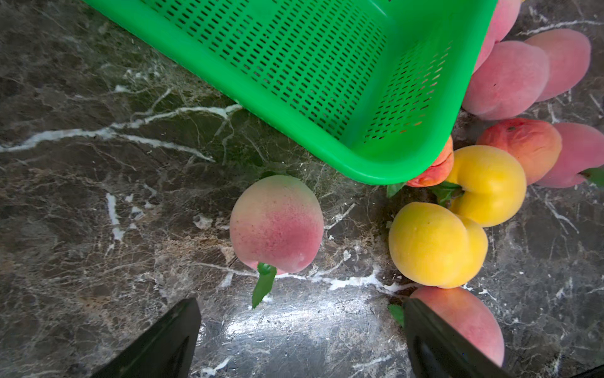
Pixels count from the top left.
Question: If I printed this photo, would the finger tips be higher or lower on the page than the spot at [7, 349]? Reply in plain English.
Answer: In the photo, the finger tips appear higher than the spot at [7, 349].

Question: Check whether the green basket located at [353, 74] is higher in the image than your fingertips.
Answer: Yes.

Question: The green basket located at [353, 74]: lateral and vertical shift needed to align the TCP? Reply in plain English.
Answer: To line the gripper up with the green basket located at [353, 74], it should move 0.063 meters to the right and 0.088 meters up.

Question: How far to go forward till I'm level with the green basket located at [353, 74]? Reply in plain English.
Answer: The axial distance from the jaws to the green basket located at [353, 74] is 0.214 meters.

